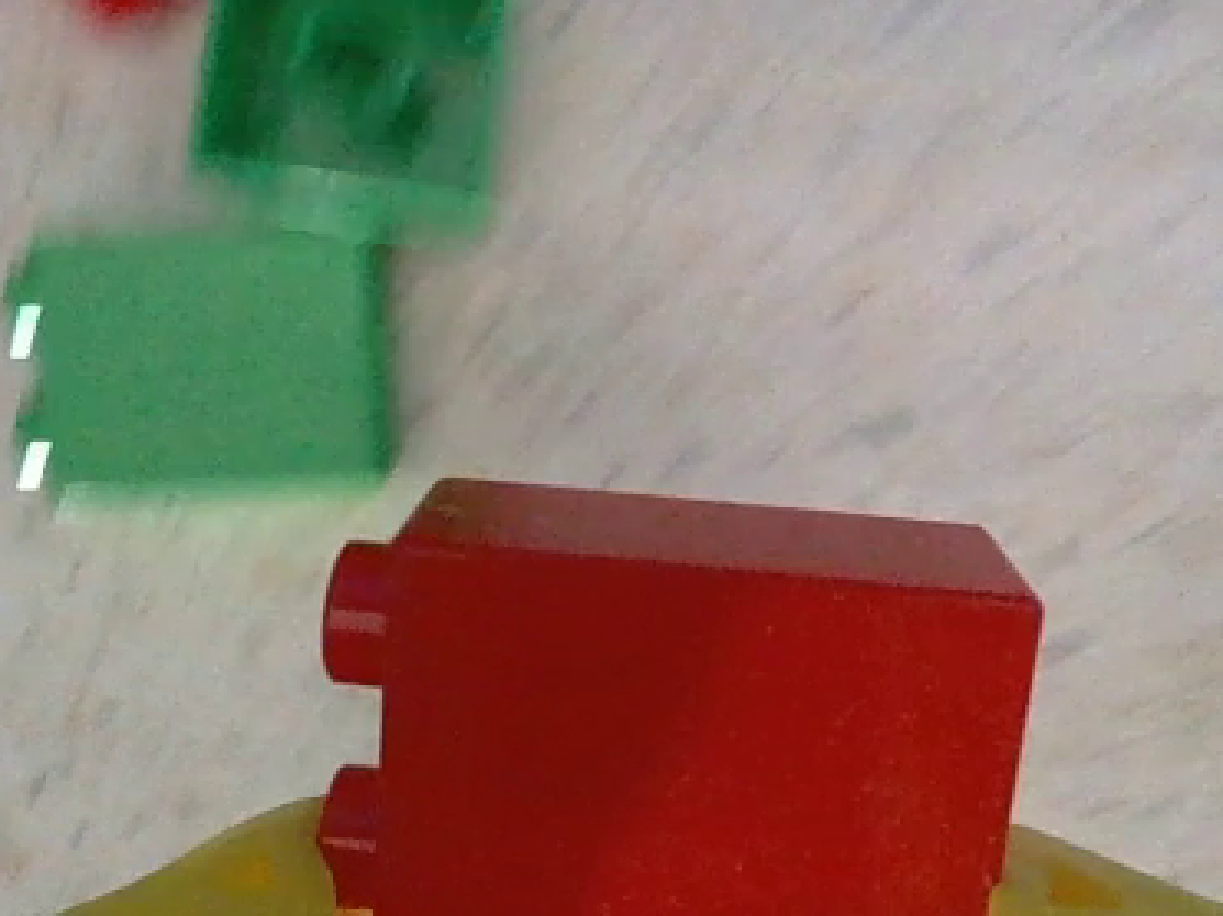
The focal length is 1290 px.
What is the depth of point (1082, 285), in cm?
16.9
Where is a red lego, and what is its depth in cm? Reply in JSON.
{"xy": [690, 792], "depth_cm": 7.2}
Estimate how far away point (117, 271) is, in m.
0.145
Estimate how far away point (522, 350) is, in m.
0.164
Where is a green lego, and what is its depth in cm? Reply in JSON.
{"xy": [354, 51], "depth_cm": 13.8}
